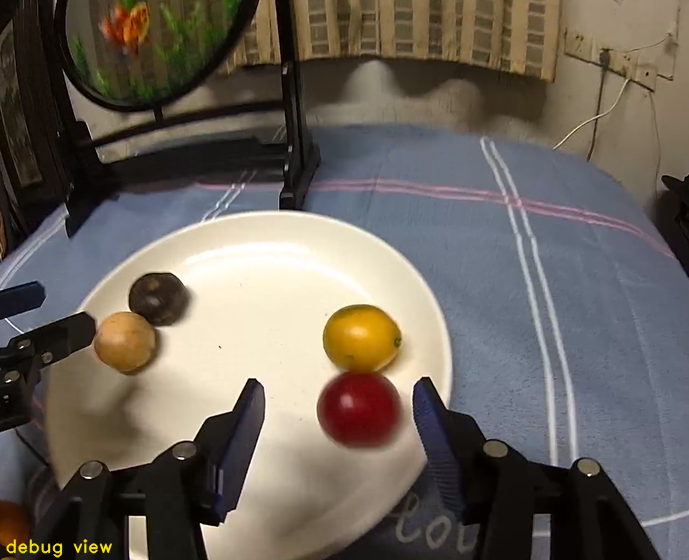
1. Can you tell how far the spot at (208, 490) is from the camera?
6.2 cm.
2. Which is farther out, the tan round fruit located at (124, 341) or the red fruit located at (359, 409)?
The tan round fruit.
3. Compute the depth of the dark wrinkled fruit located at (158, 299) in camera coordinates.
20.6 cm.
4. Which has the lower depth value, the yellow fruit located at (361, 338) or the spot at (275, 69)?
The yellow fruit located at (361, 338).
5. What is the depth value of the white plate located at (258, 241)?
25.7 cm.
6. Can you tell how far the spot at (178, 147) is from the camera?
35.2 cm.
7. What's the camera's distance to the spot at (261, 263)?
24.9 cm.
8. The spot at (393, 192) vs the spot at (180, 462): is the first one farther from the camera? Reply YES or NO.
YES.
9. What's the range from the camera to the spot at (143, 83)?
28.9 cm.
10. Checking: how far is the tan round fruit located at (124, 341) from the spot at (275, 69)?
94.3 cm.
